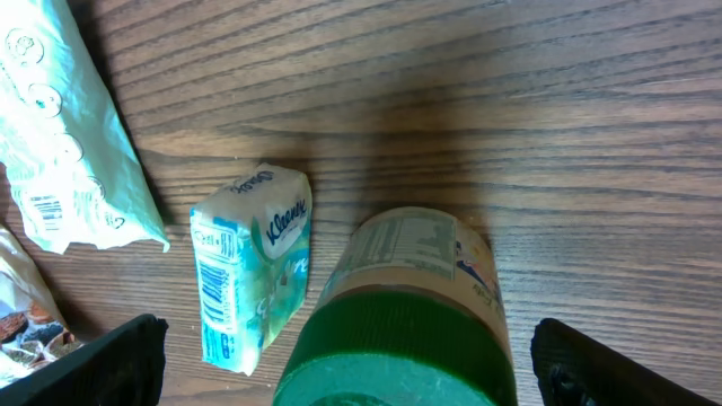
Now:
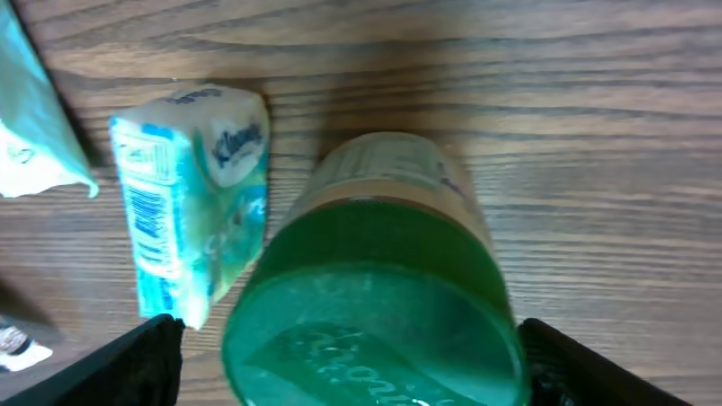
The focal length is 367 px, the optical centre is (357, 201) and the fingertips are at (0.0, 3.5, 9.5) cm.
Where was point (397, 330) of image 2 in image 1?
[412, 403]
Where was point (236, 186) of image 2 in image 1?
[284, 254]
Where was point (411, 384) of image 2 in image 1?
out of view
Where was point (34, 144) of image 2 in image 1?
[125, 214]
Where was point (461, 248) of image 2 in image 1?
[466, 337]
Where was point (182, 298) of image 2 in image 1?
[237, 350]
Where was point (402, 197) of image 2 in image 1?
[419, 286]
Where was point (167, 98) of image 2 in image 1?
[231, 187]
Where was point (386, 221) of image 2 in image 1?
[404, 312]
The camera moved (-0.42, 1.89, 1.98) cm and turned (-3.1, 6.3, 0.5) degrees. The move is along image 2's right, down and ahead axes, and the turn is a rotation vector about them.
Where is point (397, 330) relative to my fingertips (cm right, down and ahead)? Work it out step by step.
Match in image 1: (412, 403)
Lens distortion: small
With the camera's turn undone = (412, 403) rotated by (3.1, -6.3, -0.5) degrees = (372, 376)
Disparity in y = 376 − 330 = 46 px
Pixels from centre = 376 − 201 = 175 px
Depth = (focal length × move down − pixels from centre × move ahead) / disparity = (367 × 1.89 − 175 × 1.98) / 46 = (693.63 − 346.5) / 46 = 347.13 / 46 = 7.5 cm
Right of the camera = (x − centre x) × depth / focal length = (397 − 357) × 7.5 / 367 = 0.8 cm
Down from the camera = (y − centre y) × depth / focal length = (330 − 201) × 7.5 / 367 = 2.6 cm
From the fingertips = (right, down, depth) − fingertips = (0.8, 2.6, 7.5) − (0.0, 3.5, 9.5) = (0.8, -0.9, -2.0) cm
If I closed now, would that point be between the fingertips? maybe
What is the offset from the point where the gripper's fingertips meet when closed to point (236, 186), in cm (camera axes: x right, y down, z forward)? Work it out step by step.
Match in image 1: (284, 254)
Lens distortion: small
With the camera's turn undone = (284, 254) rotated by (3.1, -6.3, -0.5) degrees = (242, 236)
Disparity in y = 236 − 186 = 50 px
Pixels from centre = 236 − 201 = 35 px
Depth = (focal length × move down − pixels from centre × move ahead) / disparity = (367 × 1.89 − 35 × 1.98) / 50 = (693.63 − 69.3) / 50 = 624.33 / 50 = 12.5 cm
Right of the camera = (x − centre x) × depth / focal length = (236 − 357) × 12.5 / 367 = -4.1 cm
Down from the camera = (y − centre y) × depth / focal length = (186 − 201) × 12.5 / 367 = -0.5 cm
From the fingertips = (right, down, depth) − fingertips = (-4.1, -0.5, 12.5) − (0.0, 3.5, 9.5) = (-4.1, -4.0, 3.0) cm
If I closed now, would that point be between the fingertips? no
